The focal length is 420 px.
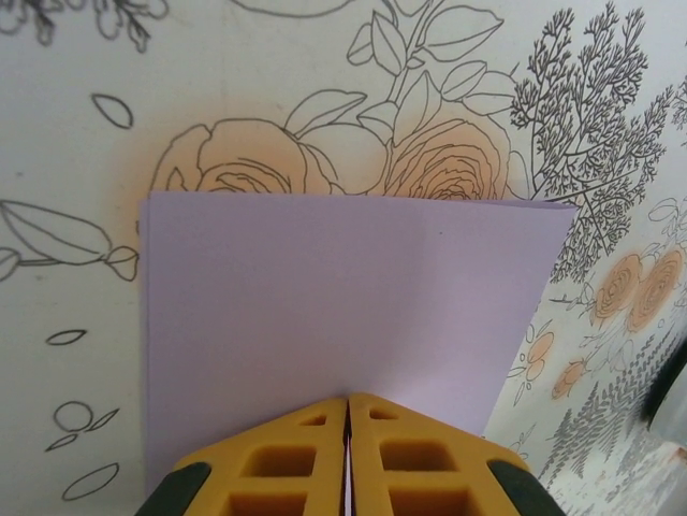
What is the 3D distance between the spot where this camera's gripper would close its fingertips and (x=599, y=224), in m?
0.093

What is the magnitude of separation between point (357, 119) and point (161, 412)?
0.056 m

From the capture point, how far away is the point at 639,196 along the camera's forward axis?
0.131m

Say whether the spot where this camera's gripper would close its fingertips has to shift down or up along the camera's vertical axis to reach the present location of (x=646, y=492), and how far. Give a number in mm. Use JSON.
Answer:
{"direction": "down", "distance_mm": 194}

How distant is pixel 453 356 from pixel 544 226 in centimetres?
3.8

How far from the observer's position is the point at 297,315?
74mm

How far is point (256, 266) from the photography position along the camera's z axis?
6.6 centimetres

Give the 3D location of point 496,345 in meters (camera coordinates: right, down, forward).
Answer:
(0.042, 0.023, 0.111)

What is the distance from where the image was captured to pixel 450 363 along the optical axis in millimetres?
104

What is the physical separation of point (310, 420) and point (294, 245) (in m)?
0.035

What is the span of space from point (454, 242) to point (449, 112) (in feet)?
0.084

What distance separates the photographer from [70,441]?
2.43 inches

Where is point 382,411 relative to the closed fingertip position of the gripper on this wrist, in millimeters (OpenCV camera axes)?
(7, -5, -12)

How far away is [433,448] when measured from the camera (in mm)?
70

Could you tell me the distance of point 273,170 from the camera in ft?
0.202

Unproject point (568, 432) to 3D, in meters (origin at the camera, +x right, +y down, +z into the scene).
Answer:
(0.105, 0.080, 0.192)

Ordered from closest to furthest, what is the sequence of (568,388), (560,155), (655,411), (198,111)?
(198,111)
(560,155)
(568,388)
(655,411)

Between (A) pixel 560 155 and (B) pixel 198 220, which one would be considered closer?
(B) pixel 198 220

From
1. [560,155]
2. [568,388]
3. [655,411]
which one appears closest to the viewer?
[560,155]

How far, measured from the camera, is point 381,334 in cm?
8.7

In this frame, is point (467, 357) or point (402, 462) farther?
point (467, 357)

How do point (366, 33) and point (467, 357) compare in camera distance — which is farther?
point (467, 357)

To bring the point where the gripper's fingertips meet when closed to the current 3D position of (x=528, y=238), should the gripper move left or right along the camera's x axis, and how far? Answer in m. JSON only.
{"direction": "right", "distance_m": 0.042}

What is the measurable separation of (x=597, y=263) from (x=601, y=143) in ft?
0.146

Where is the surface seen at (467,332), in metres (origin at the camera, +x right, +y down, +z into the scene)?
(0.031, 0.018, 0.102)

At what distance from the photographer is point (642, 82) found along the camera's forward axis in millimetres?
105

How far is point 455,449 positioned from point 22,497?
0.213 ft
